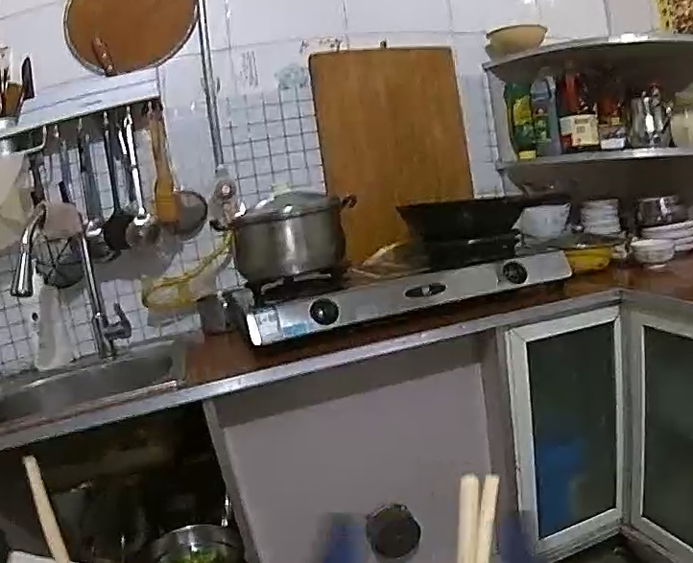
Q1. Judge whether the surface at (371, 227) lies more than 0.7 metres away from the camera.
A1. yes

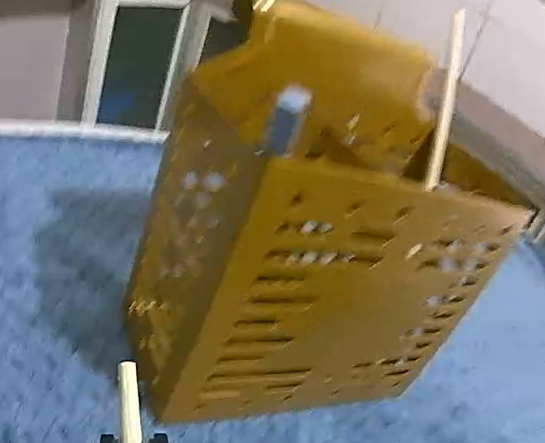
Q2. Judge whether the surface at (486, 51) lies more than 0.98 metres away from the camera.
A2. yes

